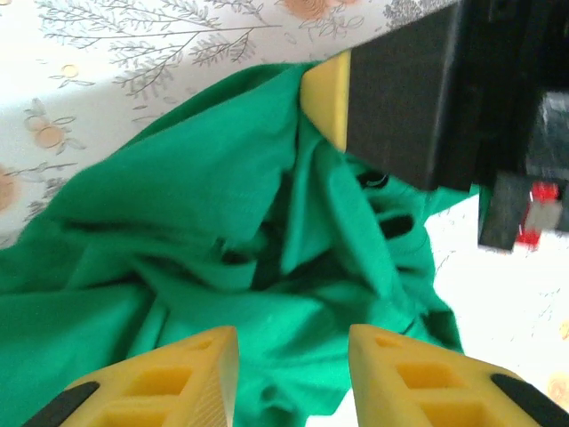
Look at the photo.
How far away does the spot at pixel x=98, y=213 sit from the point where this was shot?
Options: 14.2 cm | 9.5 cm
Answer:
14.2 cm
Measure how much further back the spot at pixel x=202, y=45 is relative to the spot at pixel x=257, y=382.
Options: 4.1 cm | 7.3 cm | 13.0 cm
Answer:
7.3 cm
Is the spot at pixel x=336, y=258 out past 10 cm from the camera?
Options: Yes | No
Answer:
Yes
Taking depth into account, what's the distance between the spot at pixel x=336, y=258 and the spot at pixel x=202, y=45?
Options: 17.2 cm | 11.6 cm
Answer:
17.2 cm
